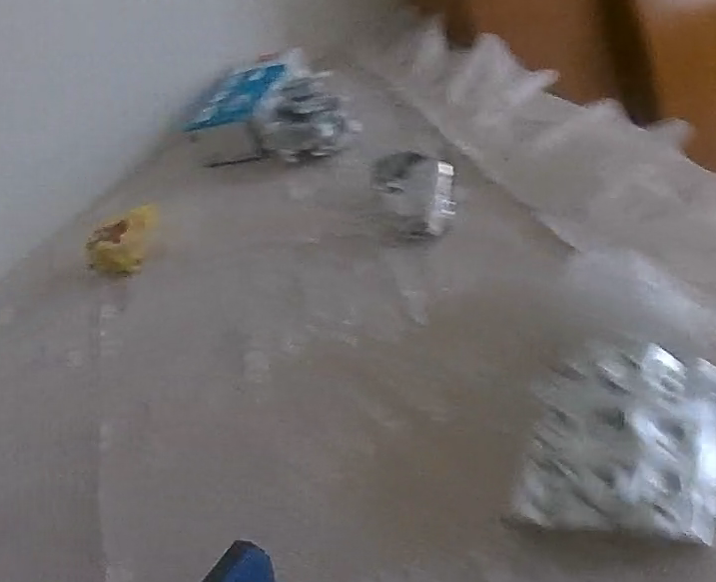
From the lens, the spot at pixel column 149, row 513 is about 29.4 centimetres away.
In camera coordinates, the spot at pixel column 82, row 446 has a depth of 34.7 centimetres.
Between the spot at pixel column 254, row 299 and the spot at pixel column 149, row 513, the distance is 13.6 centimetres.
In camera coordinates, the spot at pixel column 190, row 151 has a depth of 52.9 centimetres.
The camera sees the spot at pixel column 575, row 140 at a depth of 33.7 centimetres.
